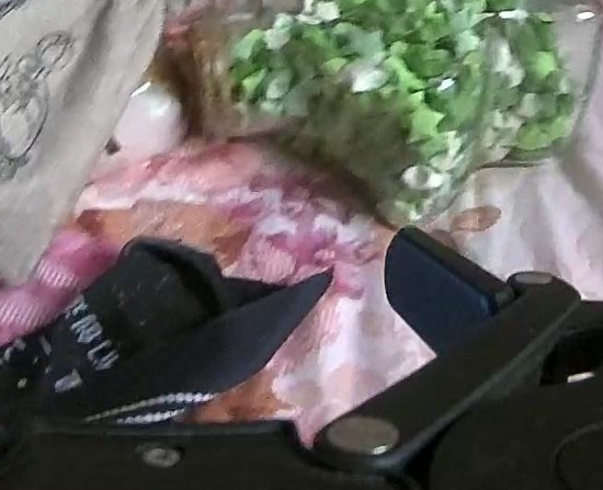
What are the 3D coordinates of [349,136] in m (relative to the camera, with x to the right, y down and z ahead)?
(0.019, -0.043, 0.277)

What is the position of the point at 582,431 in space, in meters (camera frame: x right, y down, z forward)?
(0.027, 0.019, 0.063)

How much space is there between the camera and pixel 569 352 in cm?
9.2

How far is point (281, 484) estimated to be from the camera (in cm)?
6.1

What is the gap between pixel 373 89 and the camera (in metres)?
0.262

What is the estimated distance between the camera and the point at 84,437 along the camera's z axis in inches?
2.44

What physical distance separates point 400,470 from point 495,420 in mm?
10

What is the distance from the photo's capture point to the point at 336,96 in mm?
270

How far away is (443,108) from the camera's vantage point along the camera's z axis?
25.8 cm

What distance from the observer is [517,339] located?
3.22 inches

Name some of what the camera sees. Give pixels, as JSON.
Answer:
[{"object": "beige drawstring pouch", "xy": [24, 117]}, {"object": "dark strap", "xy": [171, 347]}]

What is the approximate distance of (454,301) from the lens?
10.9cm
